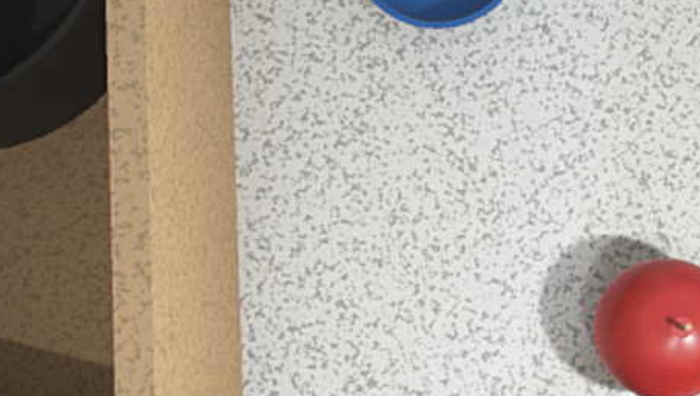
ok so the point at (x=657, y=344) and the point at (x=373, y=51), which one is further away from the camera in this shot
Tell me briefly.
I'd go with the point at (x=373, y=51).
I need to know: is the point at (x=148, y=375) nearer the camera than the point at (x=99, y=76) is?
Yes
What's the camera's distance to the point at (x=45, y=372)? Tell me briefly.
Depth: 21.7 inches.
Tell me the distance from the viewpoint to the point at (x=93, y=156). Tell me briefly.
The camera is 22.2 inches from the point at (x=93, y=156).
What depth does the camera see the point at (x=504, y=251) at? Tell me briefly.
22.0 inches.
